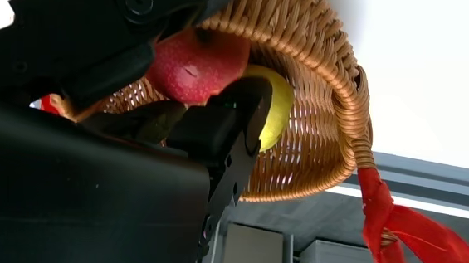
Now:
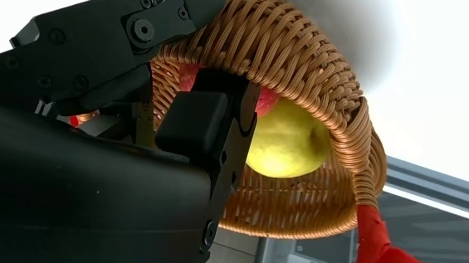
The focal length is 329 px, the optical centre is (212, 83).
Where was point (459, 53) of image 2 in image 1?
[374, 24]
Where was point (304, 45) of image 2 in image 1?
moved
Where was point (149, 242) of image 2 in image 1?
on the gripper
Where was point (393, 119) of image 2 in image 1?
hidden
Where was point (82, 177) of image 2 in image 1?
on the gripper
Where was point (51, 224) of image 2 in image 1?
on the gripper
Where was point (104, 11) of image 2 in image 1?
on the gripper
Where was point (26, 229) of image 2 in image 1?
on the gripper
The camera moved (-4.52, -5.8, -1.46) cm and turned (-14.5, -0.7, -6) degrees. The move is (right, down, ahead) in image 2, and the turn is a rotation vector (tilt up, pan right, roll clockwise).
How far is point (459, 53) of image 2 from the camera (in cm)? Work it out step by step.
Same point in image 1: (374, 24)
Lens distortion: small
With the camera's turn undone = (374, 24) rotated by (14.5, 0.7, 6) degrees = (402, -49)
Shift in y = -49 - 53 = -102 px
Pixels from centre = -49 - 83 = -132 px
Depth = (focal length * move down - pixels from centre * move ahead) / shift = (329 * (-5.8) - (-132) * (-1.46)) / (-102) = (-1908.2 - 192.72) / (-102) = -2100.92 / (-102) = 20.6 cm
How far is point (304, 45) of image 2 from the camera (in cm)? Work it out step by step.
Same point in image 1: it moved, so can't triangulate
Depth ≈ 14.4 cm
